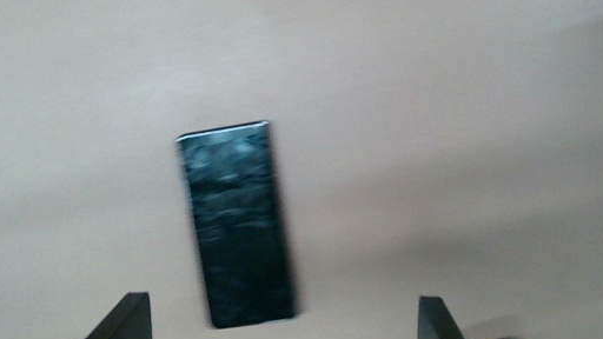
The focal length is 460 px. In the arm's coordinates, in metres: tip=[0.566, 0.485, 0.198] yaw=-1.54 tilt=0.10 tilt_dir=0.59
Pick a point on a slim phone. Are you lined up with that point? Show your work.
Slim phone: pixel (227, 164)
Where the gripper would land: (316, 210)
Offset right in the image: about -0.069 m
Offset up in the image: about 0.038 m
Image right, in the arm's axes = (cos(yaw), sin(yaw)) = (cos(-1.54), sin(-1.54)) = (0.031, -1.000)
Image up, in the arm's axes = (-sin(yaw), cos(yaw)) = (1.000, 0.031)
Move = offset right * image right + offset up * image up = -0.069 * (0.031, -1.000) + 0.038 * (1.000, 0.031) = (0.036, 0.070) m
Goal = tip + move = (0.566, 0.485) + (0.036, 0.070) = (0.602, 0.555) m
Length of the move = sqrt(0.036^2 + 0.070^2) = 0.079 m
Lined up (within 0.02 m)? 0.079 >= 0.02, so no
